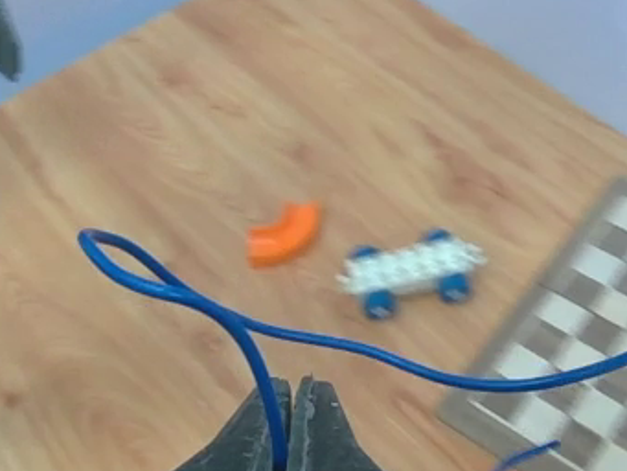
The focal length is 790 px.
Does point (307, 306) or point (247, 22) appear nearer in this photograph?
point (307, 306)

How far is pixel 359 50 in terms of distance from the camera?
34.26 inches

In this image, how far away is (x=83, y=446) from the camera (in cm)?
61.3

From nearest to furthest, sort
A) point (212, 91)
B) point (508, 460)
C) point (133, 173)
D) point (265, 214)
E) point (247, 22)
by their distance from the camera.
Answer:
1. point (508, 460)
2. point (265, 214)
3. point (133, 173)
4. point (212, 91)
5. point (247, 22)

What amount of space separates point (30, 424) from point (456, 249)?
37.8cm

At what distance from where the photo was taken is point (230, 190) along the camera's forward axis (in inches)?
30.11

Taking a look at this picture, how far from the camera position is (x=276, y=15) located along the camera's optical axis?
0.92m

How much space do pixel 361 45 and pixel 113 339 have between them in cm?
42.1

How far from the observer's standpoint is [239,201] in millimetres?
755

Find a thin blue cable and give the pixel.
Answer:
(447, 379)

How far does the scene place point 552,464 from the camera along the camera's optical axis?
0.54 meters

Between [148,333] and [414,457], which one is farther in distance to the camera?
[148,333]

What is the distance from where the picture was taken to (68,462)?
23.84 inches

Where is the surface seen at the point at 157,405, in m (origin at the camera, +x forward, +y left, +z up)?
(0.629, 0.126, -0.138)

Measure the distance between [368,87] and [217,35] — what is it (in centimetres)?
19.6

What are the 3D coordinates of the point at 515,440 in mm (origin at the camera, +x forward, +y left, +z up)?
(557, -146, -148)

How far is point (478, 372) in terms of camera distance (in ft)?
1.95

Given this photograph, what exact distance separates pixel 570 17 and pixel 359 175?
0.24 m
